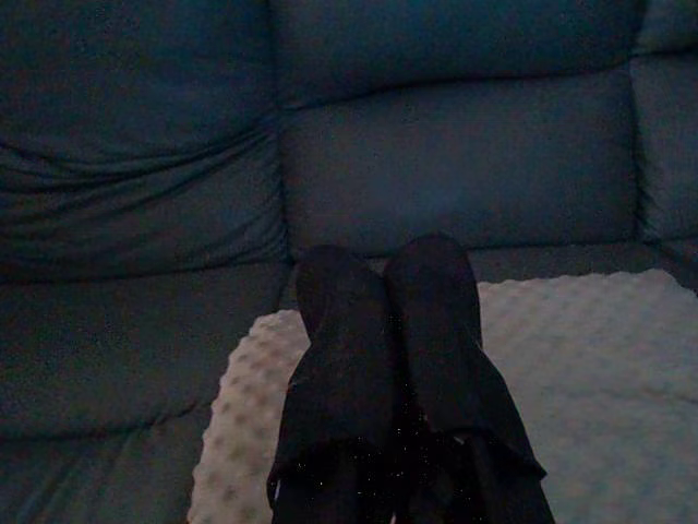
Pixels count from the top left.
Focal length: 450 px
1. Please tell me the depth of the spot at (565, 126) as seen from the camera.
About 0.615 meters
2. distance the spot at (77, 79) and the spot at (287, 234)
About 0.333 meters
3. Tell me how far into the scene the spot at (169, 269) sits, measured from the camera.
About 0.631 meters
4. Range to the spot at (636, 48)?
About 0.611 meters
